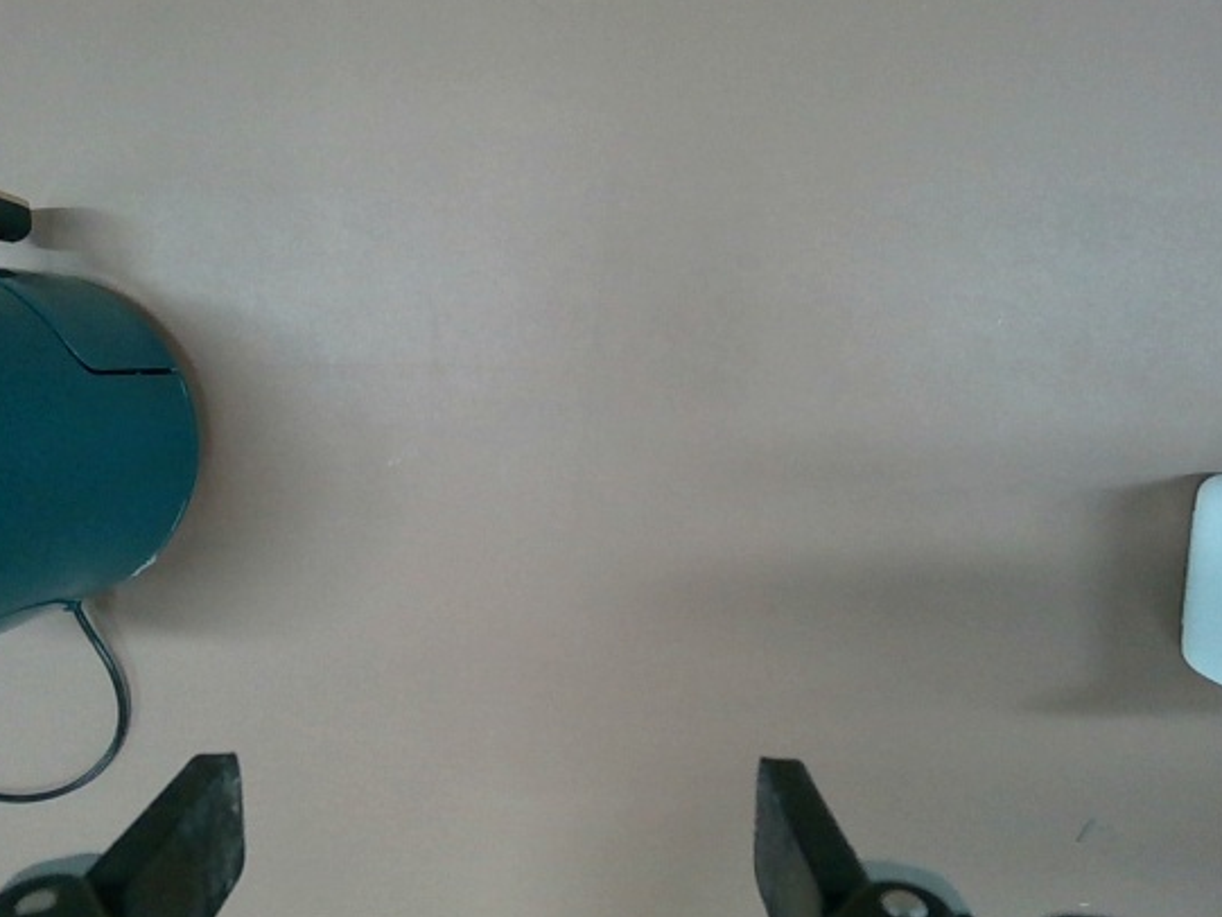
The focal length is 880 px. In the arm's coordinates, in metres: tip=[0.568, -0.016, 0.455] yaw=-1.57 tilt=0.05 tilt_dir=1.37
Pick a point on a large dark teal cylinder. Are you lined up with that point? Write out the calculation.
Large dark teal cylinder: pixel (12, 450)
Going straight down, the gripper lands at: (570, 520)
Error right in the picture: about -0.265 m
Error up in the picture: about 0.062 m
Picture right, in the arm's axes = (cos(yaw), sin(yaw)) = (cos(-1.57), sin(-1.57)) = (0.001, -1.000)
Picture up, in the arm's axes = (-sin(yaw), cos(yaw)) = (1.000, 0.001)
Move = error right * picture right + error up * picture up = -0.265 * (0.001, -1.000) + 0.062 * (1.000, 0.001) = (0.062, 0.265) m
Goal = tip + move = (0.568, -0.016) + (0.062, 0.265) = (0.630, 0.249) m
Length of the move = sqrt(0.062^2 + 0.265^2) = 0.272 m
Lined up (within 0.02 m)? 0.272 >= 0.02, so no
